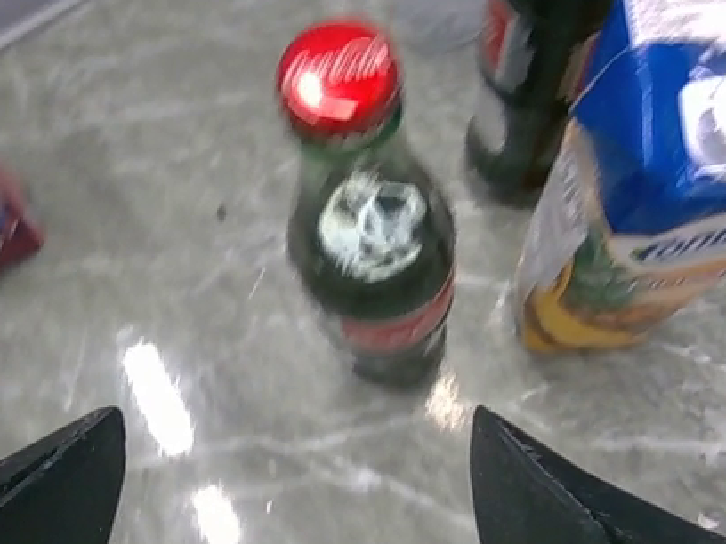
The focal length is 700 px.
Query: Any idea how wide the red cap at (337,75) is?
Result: Approx. 26mm.
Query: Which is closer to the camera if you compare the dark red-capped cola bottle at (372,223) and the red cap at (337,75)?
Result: The red cap.
